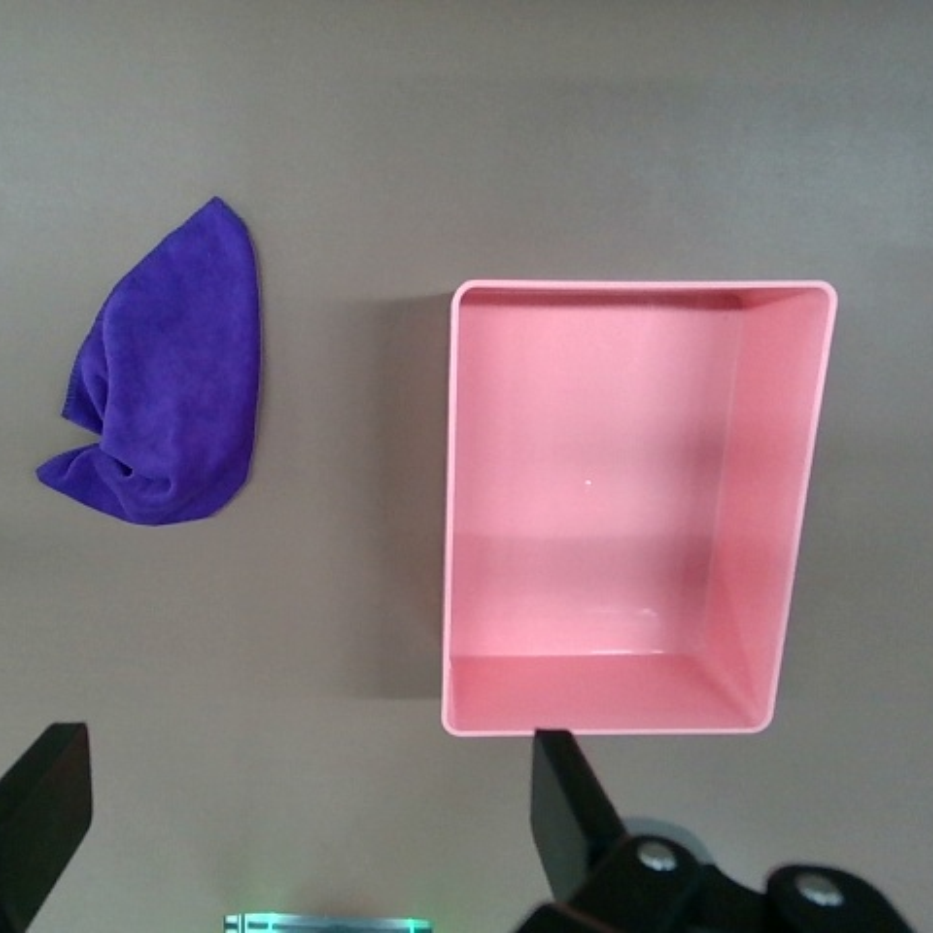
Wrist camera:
From the fingertips, the distance to the cloth at (160, 380) comes to 43.5 cm.
